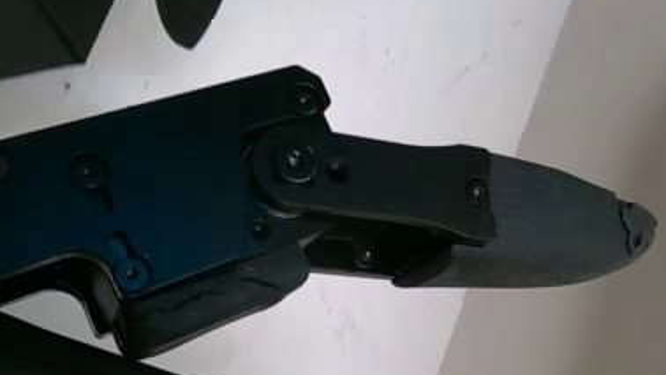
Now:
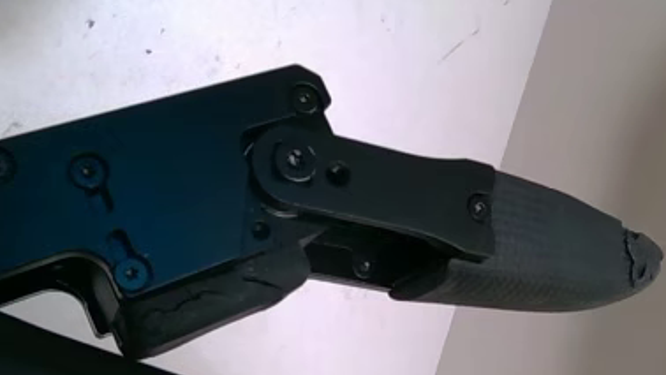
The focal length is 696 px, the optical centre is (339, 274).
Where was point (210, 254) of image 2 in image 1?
on the gripper
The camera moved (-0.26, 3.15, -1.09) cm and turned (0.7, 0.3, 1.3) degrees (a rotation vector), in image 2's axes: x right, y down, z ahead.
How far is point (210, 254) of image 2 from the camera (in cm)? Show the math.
Same point in image 1: it moves with the camera, so can't triangulate
Depth: about 8.2 cm
